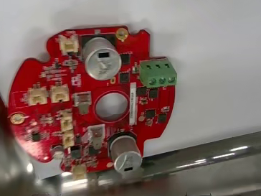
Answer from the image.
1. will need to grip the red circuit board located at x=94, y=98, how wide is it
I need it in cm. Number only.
9.0
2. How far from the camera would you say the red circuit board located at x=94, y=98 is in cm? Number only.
15.0
